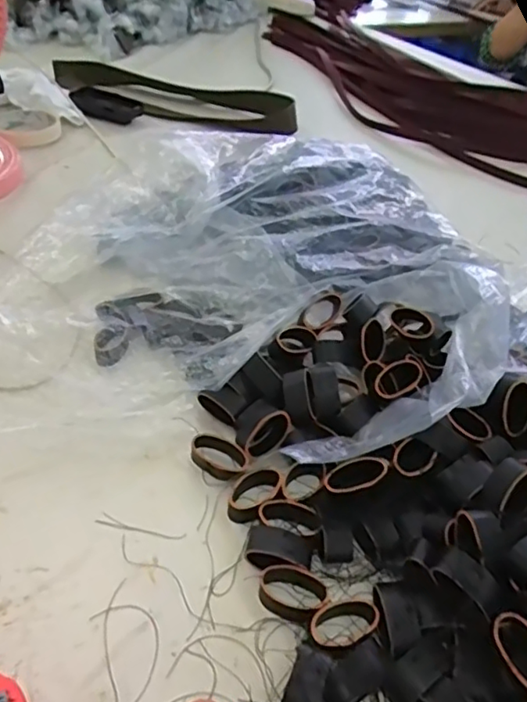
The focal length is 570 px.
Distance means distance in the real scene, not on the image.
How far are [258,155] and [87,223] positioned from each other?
22.8cm

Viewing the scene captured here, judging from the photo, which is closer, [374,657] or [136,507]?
[374,657]

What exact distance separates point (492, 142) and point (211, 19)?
2.353ft

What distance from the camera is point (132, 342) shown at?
0.464m

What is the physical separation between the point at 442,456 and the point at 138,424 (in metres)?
0.212

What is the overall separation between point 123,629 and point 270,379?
19.9 cm

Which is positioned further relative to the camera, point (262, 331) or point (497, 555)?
point (262, 331)

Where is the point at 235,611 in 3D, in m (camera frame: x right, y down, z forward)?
(-0.016, 0.147, 0.331)

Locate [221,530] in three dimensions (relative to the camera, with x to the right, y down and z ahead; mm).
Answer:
(-26, 113, 367)

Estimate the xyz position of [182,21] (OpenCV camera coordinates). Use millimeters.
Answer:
(-168, -683, 1161)

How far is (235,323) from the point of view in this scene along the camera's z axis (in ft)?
1.526

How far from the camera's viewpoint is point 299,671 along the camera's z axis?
0.951 feet

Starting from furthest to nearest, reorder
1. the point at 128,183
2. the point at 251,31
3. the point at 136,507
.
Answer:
1. the point at 251,31
2. the point at 128,183
3. the point at 136,507

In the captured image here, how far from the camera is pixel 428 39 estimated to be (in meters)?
1.519

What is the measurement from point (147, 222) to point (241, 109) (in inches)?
18.06

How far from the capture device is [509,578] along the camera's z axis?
314 millimetres

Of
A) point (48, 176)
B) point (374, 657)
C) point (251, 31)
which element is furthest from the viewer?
point (251, 31)

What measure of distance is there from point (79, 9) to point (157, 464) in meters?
1.031

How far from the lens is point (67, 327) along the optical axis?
1.433 feet

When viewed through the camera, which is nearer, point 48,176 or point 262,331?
point 262,331

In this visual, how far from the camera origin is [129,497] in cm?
38.2

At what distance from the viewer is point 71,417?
0.406 meters

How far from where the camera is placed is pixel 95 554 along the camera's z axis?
0.347 m
